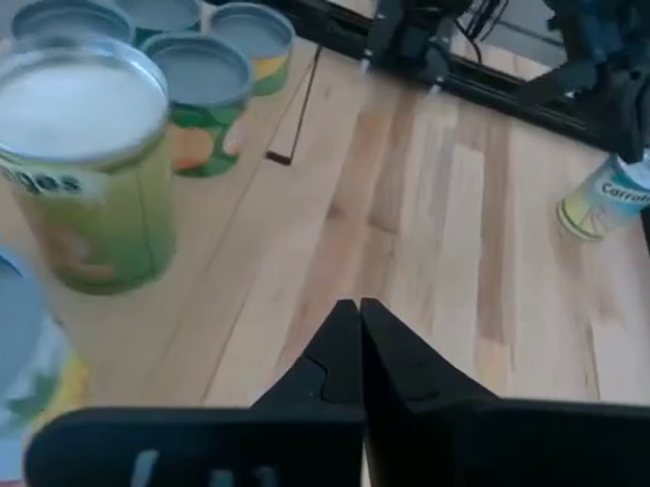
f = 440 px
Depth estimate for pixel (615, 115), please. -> approximately 39.1 cm
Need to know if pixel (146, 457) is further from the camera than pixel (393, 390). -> no
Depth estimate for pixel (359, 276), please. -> approximately 43.8 cm
